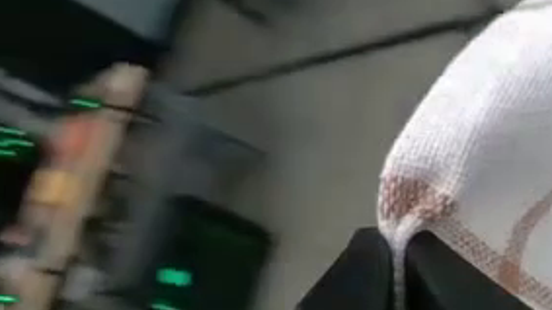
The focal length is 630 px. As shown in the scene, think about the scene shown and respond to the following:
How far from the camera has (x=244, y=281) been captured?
274.6 cm

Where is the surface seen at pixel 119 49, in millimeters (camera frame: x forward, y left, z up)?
(3709, 880, 603)

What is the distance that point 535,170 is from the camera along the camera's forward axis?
10.9 centimetres

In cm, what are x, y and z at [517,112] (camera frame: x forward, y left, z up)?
(10.6, -4.2, 0.7)

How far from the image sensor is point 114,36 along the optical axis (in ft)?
12.125

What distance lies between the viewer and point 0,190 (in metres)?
3.282

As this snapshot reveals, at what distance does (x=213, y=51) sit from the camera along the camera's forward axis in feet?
12.915

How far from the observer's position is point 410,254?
0.093 meters

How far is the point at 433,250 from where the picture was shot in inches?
3.68

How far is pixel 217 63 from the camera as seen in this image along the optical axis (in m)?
3.939

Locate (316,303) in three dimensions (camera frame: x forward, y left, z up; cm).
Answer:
(7.7, -0.5, -1.8)

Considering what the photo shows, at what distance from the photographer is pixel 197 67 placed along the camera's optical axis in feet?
12.916
